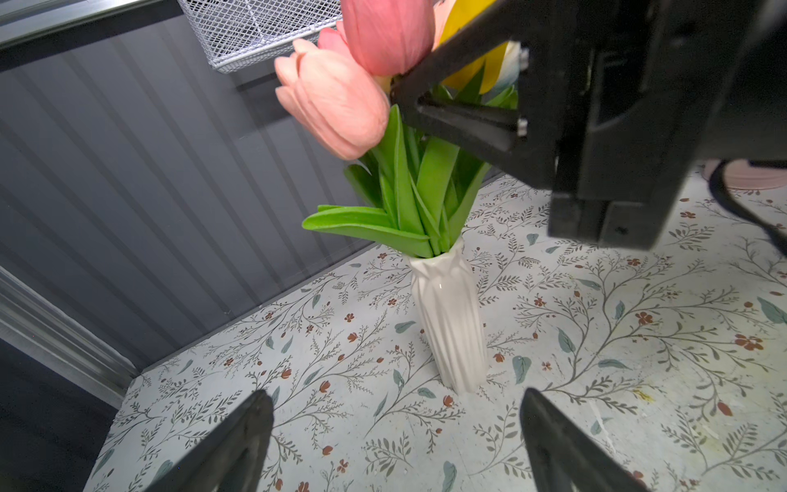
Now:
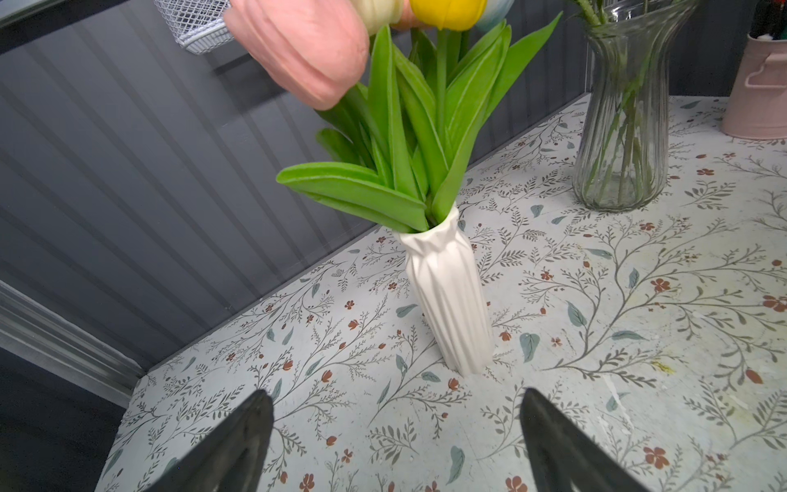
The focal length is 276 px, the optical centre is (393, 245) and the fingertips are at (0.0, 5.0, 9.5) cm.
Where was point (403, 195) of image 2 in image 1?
[410, 234]
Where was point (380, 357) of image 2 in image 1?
[378, 371]
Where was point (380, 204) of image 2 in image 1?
[390, 241]
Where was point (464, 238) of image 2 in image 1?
[466, 264]
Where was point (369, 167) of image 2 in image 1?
[381, 207]
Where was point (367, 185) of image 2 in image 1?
[378, 230]
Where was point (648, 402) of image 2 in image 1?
[629, 428]
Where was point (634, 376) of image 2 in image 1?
[617, 403]
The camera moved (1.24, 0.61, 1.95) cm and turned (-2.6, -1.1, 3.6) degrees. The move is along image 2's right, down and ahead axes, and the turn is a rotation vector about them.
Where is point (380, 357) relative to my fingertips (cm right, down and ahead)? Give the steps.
In image 1: (378, 371)
Lens distortion: small, but non-square pixels can throw off triangulation
Depth ~ 34.8 cm
Right of the camera ~ -1.7 cm
Down from the camera ~ 13.2 cm
Offset = (right, down, depth) - fingertips = (-1.7, 13.2, 34.8) - (0.0, 5.0, 9.5) = (-1.7, 8.2, 25.3) cm
If I closed now, would that point be between the fingertips? no
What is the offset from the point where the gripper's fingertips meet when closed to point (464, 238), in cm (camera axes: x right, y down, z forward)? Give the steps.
In image 1: (466, 264)
Lens distortion: small
Without the rotation = (466, 264) rotated by (2.6, 1.1, -3.6) degrees = (472, 247)
Disparity in y = 247 - 238 = 9 px, too small to triangulate
Depth ~ 21.8 cm
Right of the camera = (x - centre x) * depth / focal length = (464 - 393) * 21.8 / 276 = 5.6 cm
Down from the camera = (y - centre y) * depth / focal length = (238 - 245) * 21.8 / 276 = -0.6 cm
Offset = (right, down, depth) - fingertips = (5.6, -0.6, 21.8) - (0.0, 5.0, 9.5) = (5.6, -5.6, 12.3) cm
If I closed now, would that point be between the fingertips? no
